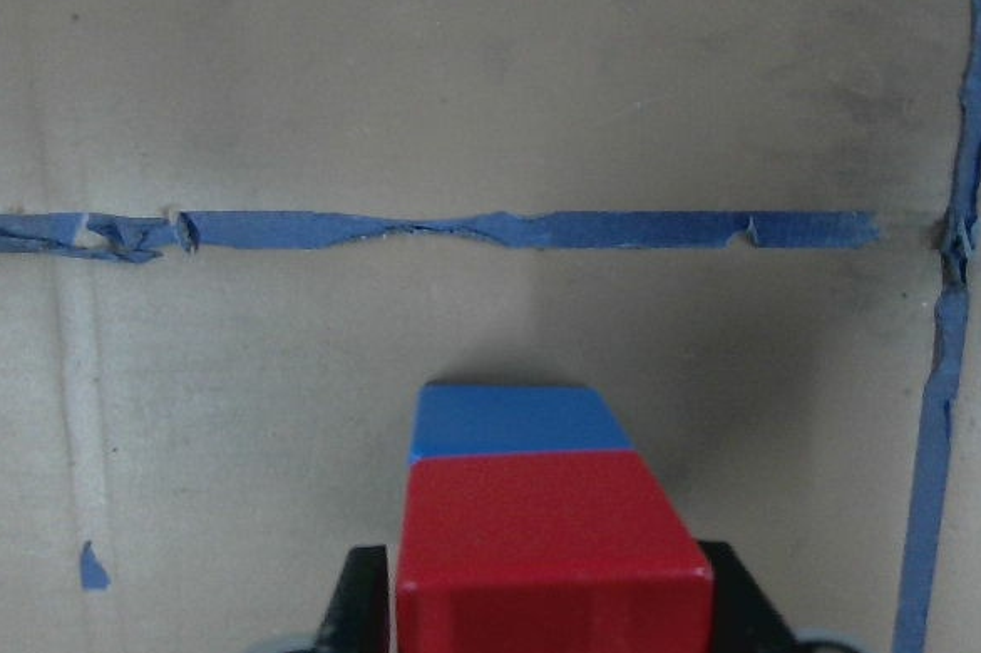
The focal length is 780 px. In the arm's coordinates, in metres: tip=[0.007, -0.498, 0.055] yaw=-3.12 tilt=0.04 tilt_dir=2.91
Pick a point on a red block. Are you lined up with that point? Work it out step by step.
Red block: pixel (553, 583)
Where the gripper would land: (537, 583)
Error right in the picture ≈ -0.001 m
Error up in the picture ≈ 0.017 m
Picture right, in the arm's axes = (cos(yaw), sin(yaw)) = (cos(-3.12), sin(-3.12)) = (-1.000, -0.022)
Picture up, in the arm's axes = (-sin(yaw), cos(yaw)) = (0.022, -1.000)
Move = error right × picture right + error up × picture up = -0.001 × (-1.000, -0.022) + 0.017 × (0.022, -1.000) = (0.001, -0.017) m
Goal = tip + move = (0.007, -0.498) + (0.001, -0.017) = (0.008, -0.515) m
Length of the move = √(0.001² + (-0.017)²) = 0.017 m
Lined up (within 0.02 m)? 0.017 < 0.02, so yes
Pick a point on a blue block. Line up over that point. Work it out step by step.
Blue block: pixel (464, 421)
Where the gripper would land: (537, 583)
Error right in the picture ≈ -0.013 m
Error up in the picture ≈ 0.026 m
Picture right, in the arm's axes = (cos(yaw), sin(yaw)) = (cos(-3.12), sin(-3.12)) = (-1.000, -0.022)
Picture up, in the arm's axes = (-sin(yaw), cos(yaw)) = (0.022, -1.000)
Move = error right × picture right + error up × picture up = -0.013 × (-1.000, -0.022) + 0.026 × (0.022, -1.000) = (0.014, -0.026) m
Goal = tip + move = (0.007, -0.498) + (0.014, -0.026) = (0.021, -0.524) m
Length of the move = √(0.014² + (-0.026)²) = 0.030 m
Lined up already (within 0.02 m)? 0.030 ≥ 0.02, so no
